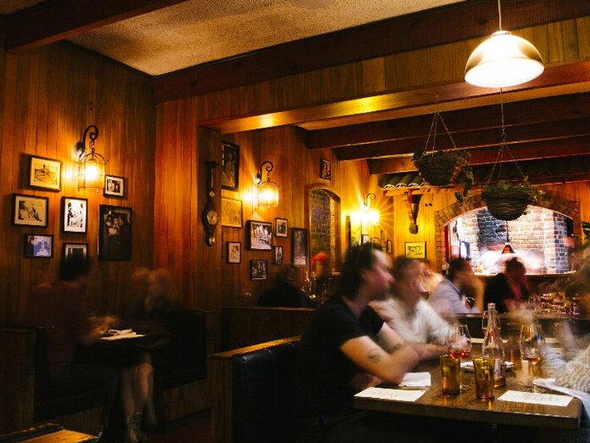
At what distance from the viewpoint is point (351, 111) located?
518 centimetres

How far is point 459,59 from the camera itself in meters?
4.27

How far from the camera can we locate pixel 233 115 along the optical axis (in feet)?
17.7

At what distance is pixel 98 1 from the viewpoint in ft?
13.4

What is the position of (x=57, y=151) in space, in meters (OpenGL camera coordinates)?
(-2.10, 0.62, -4.95)

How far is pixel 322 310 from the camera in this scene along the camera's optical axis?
2.50 metres

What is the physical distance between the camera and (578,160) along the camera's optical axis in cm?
907

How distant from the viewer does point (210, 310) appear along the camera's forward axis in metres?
5.74

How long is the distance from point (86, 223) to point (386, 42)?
10.3ft

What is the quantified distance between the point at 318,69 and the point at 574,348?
3.13 metres

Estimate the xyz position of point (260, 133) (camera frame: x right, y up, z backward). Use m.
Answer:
(-0.45, 1.14, -7.06)

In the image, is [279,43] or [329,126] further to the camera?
[329,126]

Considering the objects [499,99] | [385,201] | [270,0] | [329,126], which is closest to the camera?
[270,0]

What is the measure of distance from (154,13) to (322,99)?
156cm

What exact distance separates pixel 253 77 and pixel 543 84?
2626 millimetres

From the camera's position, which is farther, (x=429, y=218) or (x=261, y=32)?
(x=429, y=218)

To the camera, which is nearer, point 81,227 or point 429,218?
point 81,227

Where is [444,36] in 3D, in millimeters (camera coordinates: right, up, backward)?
(1205, 1493, -4326)

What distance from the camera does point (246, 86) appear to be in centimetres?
535

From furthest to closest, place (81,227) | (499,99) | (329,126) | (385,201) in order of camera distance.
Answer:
(385,201) > (329,126) > (499,99) > (81,227)

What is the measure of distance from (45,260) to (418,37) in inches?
144

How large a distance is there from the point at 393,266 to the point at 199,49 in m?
2.94

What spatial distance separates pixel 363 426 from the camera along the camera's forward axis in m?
2.35
